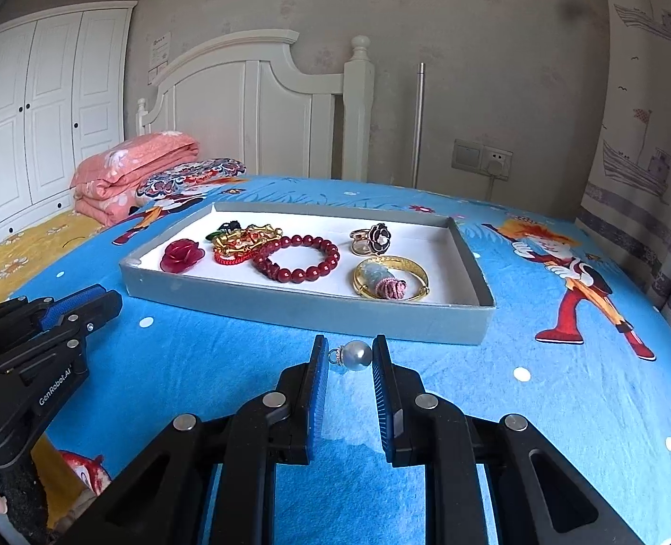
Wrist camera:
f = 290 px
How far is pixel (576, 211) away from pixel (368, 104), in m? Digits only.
0.708
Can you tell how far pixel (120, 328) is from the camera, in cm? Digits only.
18.2
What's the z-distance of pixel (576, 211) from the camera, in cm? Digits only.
62.5
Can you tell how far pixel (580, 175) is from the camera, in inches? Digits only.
22.8
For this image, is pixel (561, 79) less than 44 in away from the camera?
yep
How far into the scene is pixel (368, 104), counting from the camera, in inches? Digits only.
30.8
